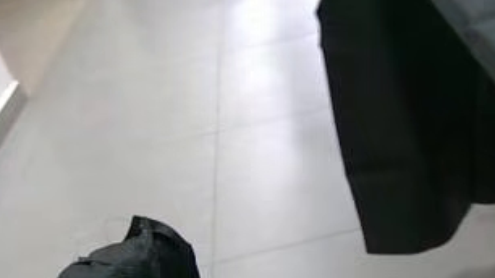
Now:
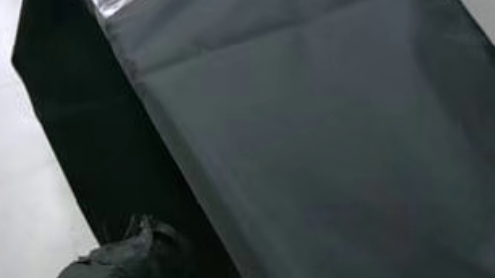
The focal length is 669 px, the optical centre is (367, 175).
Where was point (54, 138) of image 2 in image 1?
[331, 83]
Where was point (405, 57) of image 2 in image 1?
out of view
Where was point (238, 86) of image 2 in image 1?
out of view
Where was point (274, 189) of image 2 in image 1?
out of view
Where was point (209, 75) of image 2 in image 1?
out of view
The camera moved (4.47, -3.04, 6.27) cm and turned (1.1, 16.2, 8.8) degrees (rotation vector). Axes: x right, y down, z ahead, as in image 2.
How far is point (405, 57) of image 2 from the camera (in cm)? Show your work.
In image 1: out of view, so can't triangulate
Estimated depth: about 25.9 cm
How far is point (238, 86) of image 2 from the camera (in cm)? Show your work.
In image 1: out of view, so can't triangulate
Estimated depth: about 25.5 cm
